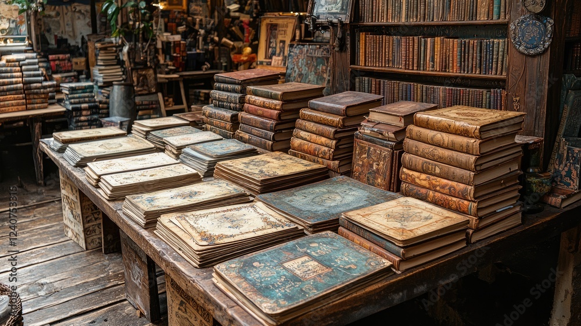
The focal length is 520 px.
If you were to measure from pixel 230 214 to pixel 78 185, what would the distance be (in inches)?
52.8

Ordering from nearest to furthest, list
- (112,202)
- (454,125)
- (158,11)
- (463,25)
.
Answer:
(454,125) < (112,202) < (463,25) < (158,11)

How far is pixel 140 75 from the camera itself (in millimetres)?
6324

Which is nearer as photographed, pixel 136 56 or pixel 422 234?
pixel 422 234

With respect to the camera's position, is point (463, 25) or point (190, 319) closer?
point (190, 319)

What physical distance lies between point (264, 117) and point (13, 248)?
7.01ft

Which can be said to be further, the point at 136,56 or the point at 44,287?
the point at 136,56

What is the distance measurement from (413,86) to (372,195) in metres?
1.11

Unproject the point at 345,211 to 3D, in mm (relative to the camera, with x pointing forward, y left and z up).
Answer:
(2164, -229, -203)

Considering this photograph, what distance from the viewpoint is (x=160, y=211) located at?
7.38 ft

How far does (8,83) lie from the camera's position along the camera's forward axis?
16.9 ft

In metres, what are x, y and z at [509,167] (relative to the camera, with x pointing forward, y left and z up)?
(2.11, -0.89, -0.02)

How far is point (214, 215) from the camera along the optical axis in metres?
2.15

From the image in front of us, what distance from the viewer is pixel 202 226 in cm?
201

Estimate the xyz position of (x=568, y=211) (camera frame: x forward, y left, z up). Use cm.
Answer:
(234, -126, -22)

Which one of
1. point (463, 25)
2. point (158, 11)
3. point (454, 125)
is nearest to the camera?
point (454, 125)

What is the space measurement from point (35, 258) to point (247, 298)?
2633 millimetres

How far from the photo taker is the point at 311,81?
4.28 meters

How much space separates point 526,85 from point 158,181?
1.84 m

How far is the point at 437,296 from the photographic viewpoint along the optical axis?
3.07m

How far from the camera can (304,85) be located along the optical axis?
3314 mm

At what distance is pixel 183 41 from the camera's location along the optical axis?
729 centimetres

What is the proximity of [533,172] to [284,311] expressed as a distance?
1.47 m
